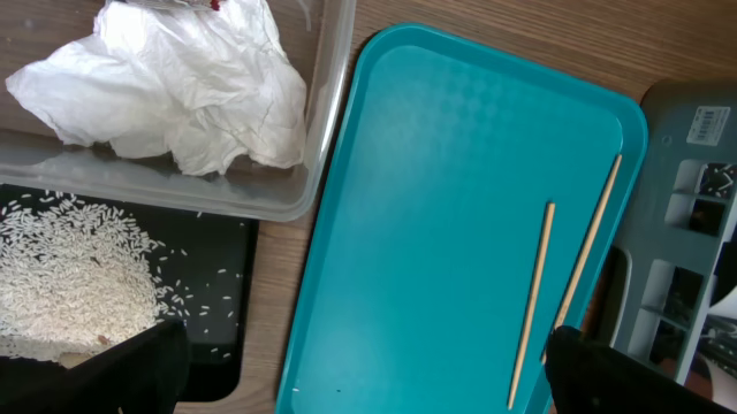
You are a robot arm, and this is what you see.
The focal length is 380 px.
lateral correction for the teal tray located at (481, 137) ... right 10.5 centimetres
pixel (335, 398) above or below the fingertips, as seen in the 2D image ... below
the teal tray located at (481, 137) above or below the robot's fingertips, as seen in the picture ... above
